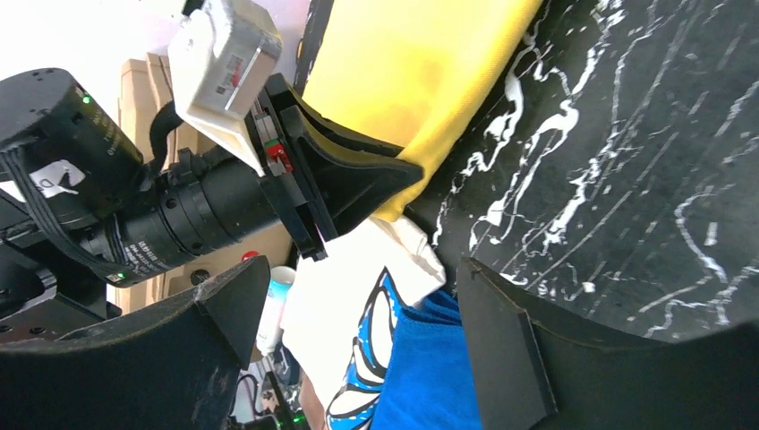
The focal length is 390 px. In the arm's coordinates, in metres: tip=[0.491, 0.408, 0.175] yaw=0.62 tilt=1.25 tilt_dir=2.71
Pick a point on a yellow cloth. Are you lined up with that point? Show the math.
Yellow cloth: at (414, 54)
Spot straight below the gripper: (570, 260)
Offset right in the picture ≈ -0.112 m
Offset up in the picture ≈ 0.173 m
Picture right, in the arm's axes = (cos(yaw), sin(yaw)) = (cos(0.62), sin(0.62)) = (0.814, 0.581)
Picture up, in the arm's axes = (-sin(yaw), cos(yaw)) = (-0.581, 0.814)
Move = offset right × picture right + offset up × picture up = -0.112 × (0.814, 0.581) + 0.173 × (-0.581, 0.814) = (-0.192, 0.076) m
New position = tip + move = (0.491, 0.408) + (-0.192, 0.076) = (0.299, 0.484) m
Length of the move = √((-0.192)² + 0.076²) = 0.206 m
Lined up (within 0.02 m)? 0.206 ≥ 0.02, so no
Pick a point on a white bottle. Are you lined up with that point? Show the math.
White bottle: at (283, 273)
Spot straight below the gripper: (570, 260)
Offset right in the picture ≈ -0.405 m
Offset up in the picture ≈ -0.019 m
Picture right, in the arm's axes = (cos(yaw), sin(yaw)) = (cos(0.62), sin(0.62)) = (0.814, 0.581)
Picture up, in the arm's axes = (-sin(yaw), cos(yaw)) = (-0.581, 0.814)
Move = offset right × picture right + offset up × picture up = -0.405 × (0.814, 0.581) + (-0.019) × (-0.581, 0.814) = (-0.319, -0.251) m
New position = tip + move = (0.491, 0.408) + (-0.319, -0.251) = (0.172, 0.157) m
Length of the move = √((-0.319)² + (-0.251)²) = 0.406 m
Lined up (within 0.02 m)? 0.406 ≥ 0.02, so no
